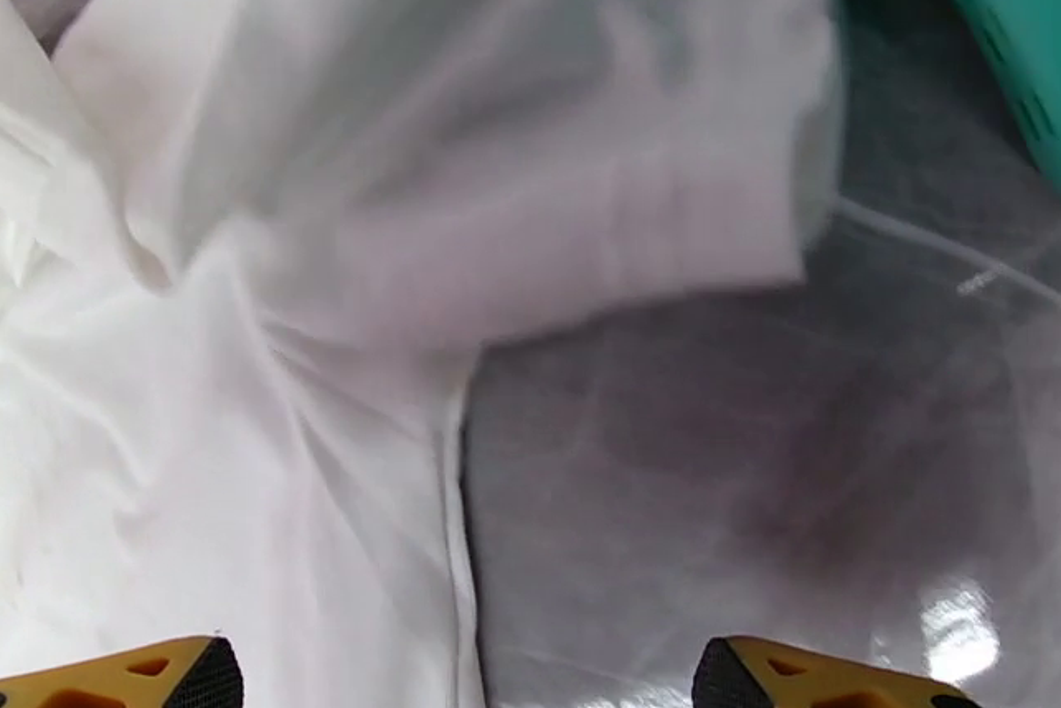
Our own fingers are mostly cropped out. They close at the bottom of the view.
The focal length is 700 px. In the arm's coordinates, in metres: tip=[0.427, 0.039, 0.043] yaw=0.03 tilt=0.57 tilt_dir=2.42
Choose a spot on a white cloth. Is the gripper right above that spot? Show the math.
White cloth: at (172, 453)
Where the gripper would land: (557, 581)
Gap right in the picture ≈ -0.099 m
Gap up in the picture ≈ 0.012 m
Picture right, in the arm's axes = (cos(yaw), sin(yaw)) = (cos(0.03), sin(0.03)) = (1.000, 0.030)
Picture up, in the arm's axes = (-sin(yaw), cos(yaw)) = (-0.030, 1.000)
Move = gap right · picture right + gap up · picture up = -0.099 · (1.000, 0.030) + 0.012 · (-0.030, 1.000) = (-0.099, 0.009) m
Goal = tip + move = (0.427, 0.039) + (-0.099, 0.009) = (0.328, 0.048) m
Length of the move = √((-0.099)² + 0.009²) = 0.099 m
Lined up (within 0.02 m)? 0.099 ≥ 0.02, so no
